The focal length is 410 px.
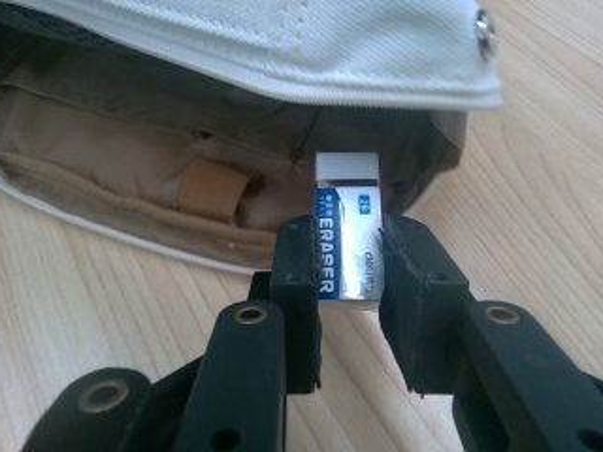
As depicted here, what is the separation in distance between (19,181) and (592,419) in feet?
0.68

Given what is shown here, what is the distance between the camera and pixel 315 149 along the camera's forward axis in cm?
16.6

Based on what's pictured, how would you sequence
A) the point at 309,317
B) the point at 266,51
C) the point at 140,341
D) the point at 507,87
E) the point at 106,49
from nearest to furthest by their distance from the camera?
the point at 309,317, the point at 266,51, the point at 140,341, the point at 507,87, the point at 106,49

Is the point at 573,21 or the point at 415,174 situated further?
the point at 573,21

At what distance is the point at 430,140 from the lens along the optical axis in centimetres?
14.9

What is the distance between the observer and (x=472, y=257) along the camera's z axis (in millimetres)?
145

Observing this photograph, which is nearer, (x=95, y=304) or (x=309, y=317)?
(x=309, y=317)

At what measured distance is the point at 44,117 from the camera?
19.5 cm

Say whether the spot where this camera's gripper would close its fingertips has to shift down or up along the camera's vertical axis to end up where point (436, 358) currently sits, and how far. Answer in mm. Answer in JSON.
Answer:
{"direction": "down", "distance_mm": 18}

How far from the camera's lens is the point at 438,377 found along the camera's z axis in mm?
74

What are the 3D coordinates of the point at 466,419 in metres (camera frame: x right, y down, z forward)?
(0.028, 0.032, 0.067)

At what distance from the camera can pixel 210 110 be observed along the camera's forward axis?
7.18 inches

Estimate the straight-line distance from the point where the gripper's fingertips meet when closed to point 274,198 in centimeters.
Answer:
5.3

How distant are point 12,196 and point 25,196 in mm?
15

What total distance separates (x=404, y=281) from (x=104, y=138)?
160 mm

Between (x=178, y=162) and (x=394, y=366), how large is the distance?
0.12 meters

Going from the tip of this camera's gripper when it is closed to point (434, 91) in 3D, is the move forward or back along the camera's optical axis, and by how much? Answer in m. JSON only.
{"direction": "back", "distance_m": 0.024}

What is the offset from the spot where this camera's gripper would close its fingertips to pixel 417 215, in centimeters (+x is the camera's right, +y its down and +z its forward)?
(3.2, -1.0, 4.3)

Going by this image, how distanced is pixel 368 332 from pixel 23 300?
0.430 ft

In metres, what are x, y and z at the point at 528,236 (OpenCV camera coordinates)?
(0.083, 0.004, 0.146)

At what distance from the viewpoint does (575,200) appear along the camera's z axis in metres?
0.15

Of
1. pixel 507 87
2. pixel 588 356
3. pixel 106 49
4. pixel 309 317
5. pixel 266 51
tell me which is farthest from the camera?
pixel 106 49

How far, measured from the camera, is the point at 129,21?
11.5 cm

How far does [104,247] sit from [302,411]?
3.96 inches

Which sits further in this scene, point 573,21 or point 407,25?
point 573,21

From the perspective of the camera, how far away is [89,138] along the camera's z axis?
0.19 m

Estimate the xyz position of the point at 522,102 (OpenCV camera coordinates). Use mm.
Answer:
(96, -53, 173)
